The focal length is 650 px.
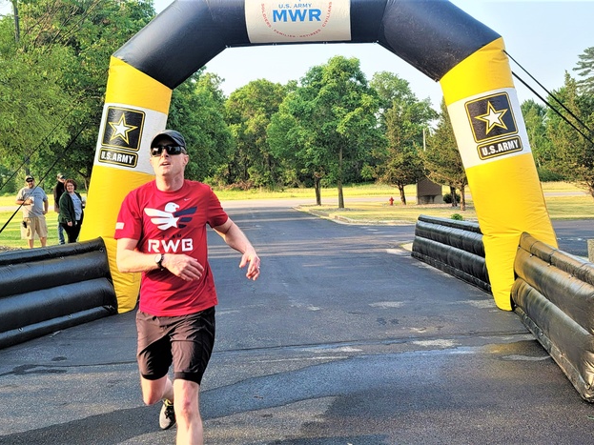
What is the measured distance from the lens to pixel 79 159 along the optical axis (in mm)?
27021

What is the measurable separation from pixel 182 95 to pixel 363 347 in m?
27.1

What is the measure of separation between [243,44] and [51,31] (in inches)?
657

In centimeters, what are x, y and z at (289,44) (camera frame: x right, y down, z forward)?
(-11, -260, 945)

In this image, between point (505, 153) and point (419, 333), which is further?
point (505, 153)

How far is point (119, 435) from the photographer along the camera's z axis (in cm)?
424

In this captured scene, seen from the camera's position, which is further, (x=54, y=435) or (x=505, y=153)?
(x=505, y=153)

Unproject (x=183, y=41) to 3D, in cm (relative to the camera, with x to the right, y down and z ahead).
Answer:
(-156, -250, 894)

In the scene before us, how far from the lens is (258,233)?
23631 mm

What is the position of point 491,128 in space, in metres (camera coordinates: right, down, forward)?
(2.54, -1.23, 8.40)

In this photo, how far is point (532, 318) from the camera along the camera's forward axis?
21.9 ft

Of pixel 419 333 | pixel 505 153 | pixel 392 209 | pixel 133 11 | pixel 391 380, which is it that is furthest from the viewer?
pixel 392 209

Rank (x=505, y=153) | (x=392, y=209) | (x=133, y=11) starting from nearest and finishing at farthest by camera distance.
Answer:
(x=505, y=153) < (x=133, y=11) < (x=392, y=209)

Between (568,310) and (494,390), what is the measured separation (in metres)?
0.93

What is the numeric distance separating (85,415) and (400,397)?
91.0 inches

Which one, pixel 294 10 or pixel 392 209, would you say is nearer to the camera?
pixel 294 10

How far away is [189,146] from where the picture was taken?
32924 mm

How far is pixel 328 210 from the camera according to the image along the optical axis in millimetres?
40382

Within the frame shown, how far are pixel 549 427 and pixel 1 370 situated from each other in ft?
15.7

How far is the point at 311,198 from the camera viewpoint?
212ft

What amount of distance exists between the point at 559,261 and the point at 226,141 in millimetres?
38247

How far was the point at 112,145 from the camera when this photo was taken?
911cm

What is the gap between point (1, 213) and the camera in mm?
43975
